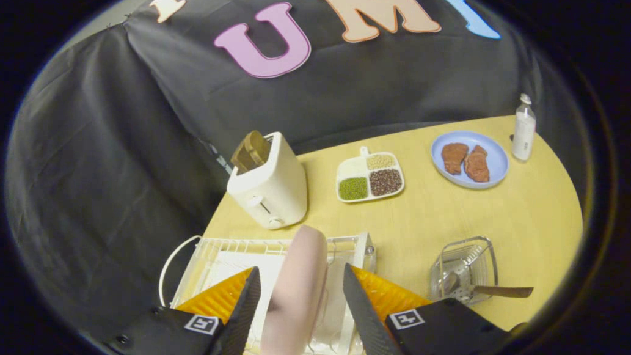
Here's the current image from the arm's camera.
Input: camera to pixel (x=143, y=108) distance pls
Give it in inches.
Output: 22.3 inches.
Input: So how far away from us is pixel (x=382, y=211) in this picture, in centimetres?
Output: 39.6 centimetres.
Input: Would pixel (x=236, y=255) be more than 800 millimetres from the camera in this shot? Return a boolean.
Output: False
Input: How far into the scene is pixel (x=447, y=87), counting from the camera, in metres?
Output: 0.502 metres.
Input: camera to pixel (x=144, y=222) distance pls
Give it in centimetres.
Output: 54.2 centimetres.
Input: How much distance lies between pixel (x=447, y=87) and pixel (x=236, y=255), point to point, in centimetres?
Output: 86.4 centimetres.
